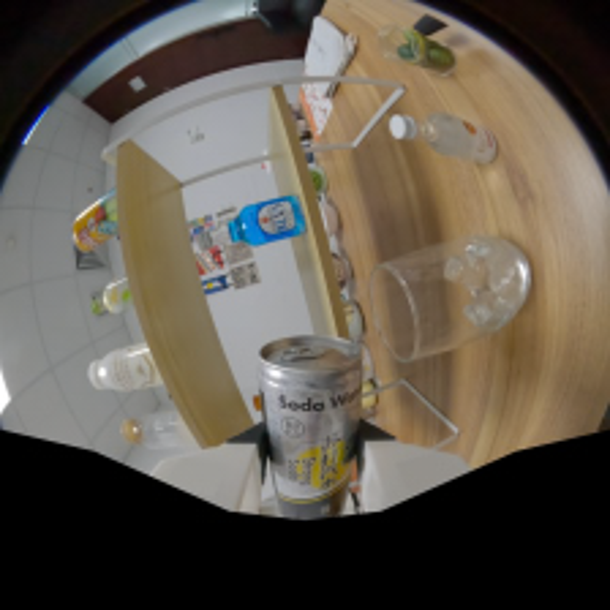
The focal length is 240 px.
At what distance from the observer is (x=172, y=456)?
4.117 feet

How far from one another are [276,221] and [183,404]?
0.193 m

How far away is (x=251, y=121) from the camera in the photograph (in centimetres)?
170.3

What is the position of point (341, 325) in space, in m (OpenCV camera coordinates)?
(0.031, 0.016, 0.202)

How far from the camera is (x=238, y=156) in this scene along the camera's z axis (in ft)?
5.800

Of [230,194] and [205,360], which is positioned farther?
[230,194]

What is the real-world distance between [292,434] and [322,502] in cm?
5.6

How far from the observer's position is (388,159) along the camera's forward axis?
0.926ft

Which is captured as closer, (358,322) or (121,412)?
(358,322)

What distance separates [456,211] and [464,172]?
4.7 cm

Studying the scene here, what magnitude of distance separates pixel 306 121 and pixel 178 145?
6.402ft

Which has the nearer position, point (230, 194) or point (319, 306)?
point (319, 306)

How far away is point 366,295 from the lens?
564 millimetres

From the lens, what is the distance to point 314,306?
302 mm

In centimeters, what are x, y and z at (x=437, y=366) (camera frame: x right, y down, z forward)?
(20.2, 9.2, 31.8)

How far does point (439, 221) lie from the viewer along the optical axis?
0.232 m

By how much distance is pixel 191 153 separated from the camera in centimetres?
169.5

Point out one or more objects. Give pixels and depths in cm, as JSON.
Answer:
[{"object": "white cap", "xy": [401, 129], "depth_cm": 10.9}, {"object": "light wooden tabletop", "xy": [409, 178], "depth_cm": 25.5}, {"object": "blue bottle", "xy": [265, 219], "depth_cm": 19.1}]
